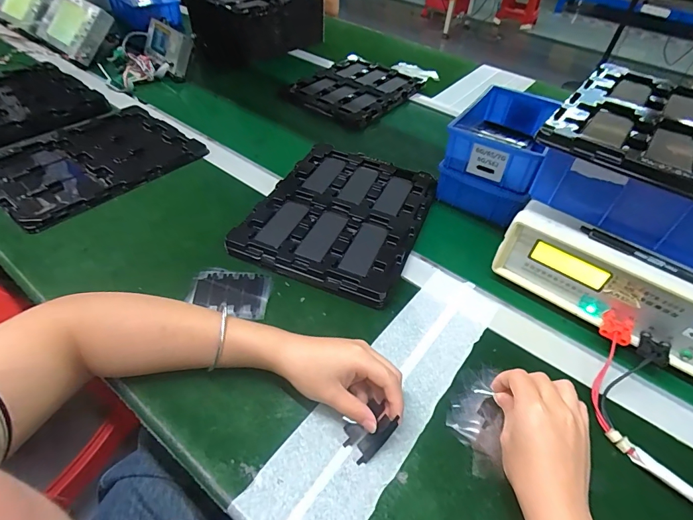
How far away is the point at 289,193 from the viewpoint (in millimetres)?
559

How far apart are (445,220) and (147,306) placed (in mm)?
443

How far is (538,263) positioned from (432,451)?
24.6 cm

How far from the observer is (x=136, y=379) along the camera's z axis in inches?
14.47

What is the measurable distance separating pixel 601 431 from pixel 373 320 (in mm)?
245

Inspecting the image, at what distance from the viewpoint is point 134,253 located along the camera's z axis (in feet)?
1.637

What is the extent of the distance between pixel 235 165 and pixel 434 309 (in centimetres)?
40.7

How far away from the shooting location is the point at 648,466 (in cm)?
33.5

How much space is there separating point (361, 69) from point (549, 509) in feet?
3.103

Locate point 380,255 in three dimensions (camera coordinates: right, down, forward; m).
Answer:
(0.043, -0.006, 0.480)

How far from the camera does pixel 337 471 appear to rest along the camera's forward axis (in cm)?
32.7

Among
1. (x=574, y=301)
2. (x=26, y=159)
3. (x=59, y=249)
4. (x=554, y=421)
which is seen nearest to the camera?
(x=554, y=421)

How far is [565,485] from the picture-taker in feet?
0.885

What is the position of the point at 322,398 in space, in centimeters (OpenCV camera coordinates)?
(-2.1, 12.3, 33.7)

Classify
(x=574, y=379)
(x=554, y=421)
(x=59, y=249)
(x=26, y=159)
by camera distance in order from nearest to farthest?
(x=554, y=421) → (x=574, y=379) → (x=59, y=249) → (x=26, y=159)

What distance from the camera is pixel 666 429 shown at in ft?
1.202

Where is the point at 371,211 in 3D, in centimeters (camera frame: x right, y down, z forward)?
(3.6, -7.0, 54.0)

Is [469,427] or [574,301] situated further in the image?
[574,301]

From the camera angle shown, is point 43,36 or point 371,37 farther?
point 371,37

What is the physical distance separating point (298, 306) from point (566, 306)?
318 millimetres

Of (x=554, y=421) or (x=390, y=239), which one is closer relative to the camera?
(x=554, y=421)

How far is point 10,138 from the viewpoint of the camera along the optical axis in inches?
24.85

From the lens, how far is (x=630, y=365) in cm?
38.8
